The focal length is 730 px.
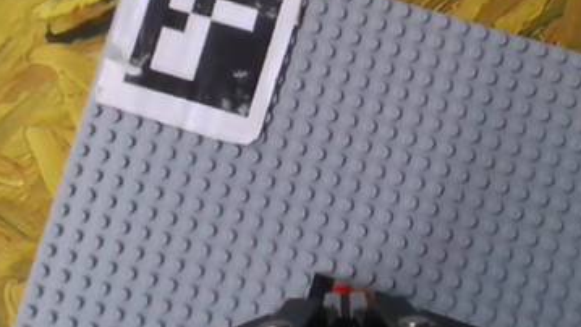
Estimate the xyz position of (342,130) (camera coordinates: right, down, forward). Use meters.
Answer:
(0.020, -0.013, 0.283)

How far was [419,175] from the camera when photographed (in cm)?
28.1

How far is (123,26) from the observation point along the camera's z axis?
288 millimetres

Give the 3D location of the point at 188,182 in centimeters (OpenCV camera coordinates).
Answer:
(-3.9, 0.7, 28.8)

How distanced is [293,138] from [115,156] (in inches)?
2.70

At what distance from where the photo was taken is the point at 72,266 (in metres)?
0.29

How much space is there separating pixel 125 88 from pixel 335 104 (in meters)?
0.08

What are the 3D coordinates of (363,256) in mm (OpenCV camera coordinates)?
(28, 36, 283)

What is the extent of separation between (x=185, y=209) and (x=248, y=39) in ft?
0.23

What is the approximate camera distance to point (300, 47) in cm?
28.3

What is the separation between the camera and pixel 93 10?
0.29 m

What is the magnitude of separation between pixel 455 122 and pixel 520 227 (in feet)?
0.16

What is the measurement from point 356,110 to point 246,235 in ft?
0.21

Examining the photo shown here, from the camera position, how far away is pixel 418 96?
0.917 feet

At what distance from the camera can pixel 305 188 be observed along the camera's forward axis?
0.932 ft

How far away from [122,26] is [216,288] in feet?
0.35

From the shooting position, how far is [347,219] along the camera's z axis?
0.28 meters

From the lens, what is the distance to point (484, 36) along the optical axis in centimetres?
27.8
